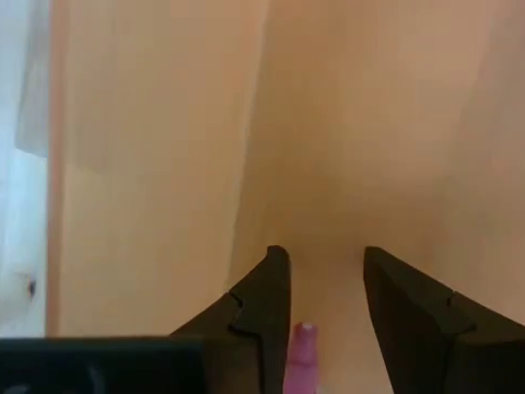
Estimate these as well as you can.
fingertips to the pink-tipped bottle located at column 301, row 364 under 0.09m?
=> yes
